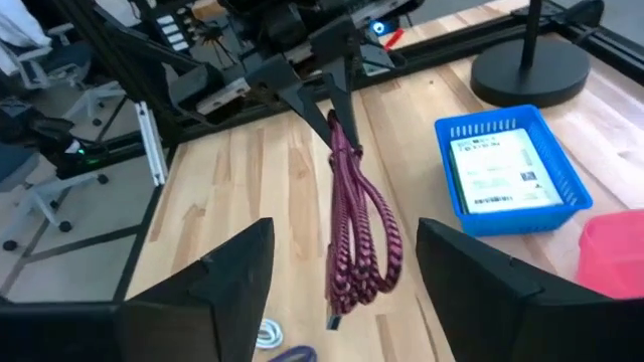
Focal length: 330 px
Sorting the image centre and the pink bin near (x=611, y=241) by x ascending, which comes first, the object or the centre?
Options: the object | the centre
the centre

Suppose a robot drags the pink bin near (x=611, y=241) a little to the right. Relative to the image, is that toward the centre or away from the centre?
Options: toward the centre | away from the centre
away from the centre

